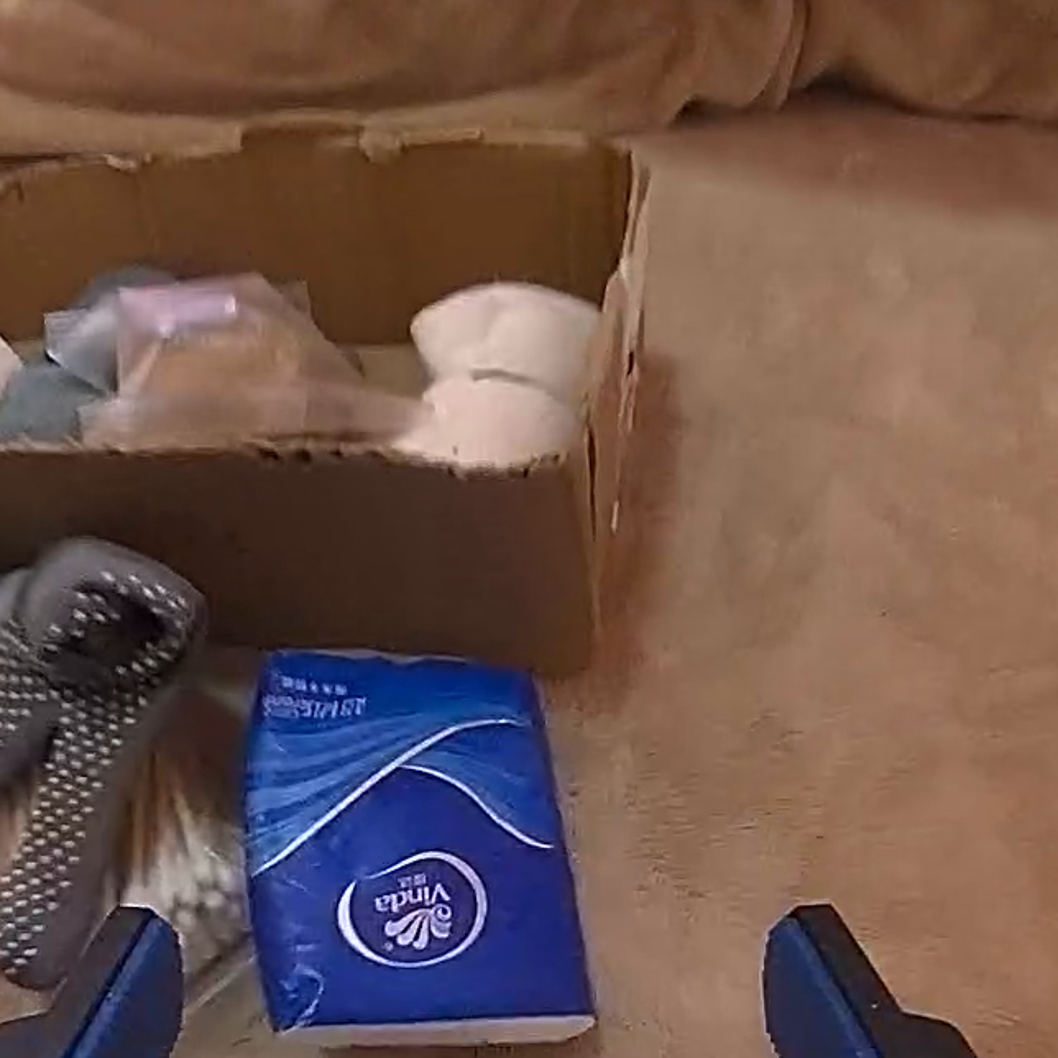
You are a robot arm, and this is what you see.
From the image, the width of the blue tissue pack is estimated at 6 cm.
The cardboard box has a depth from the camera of 19 cm.
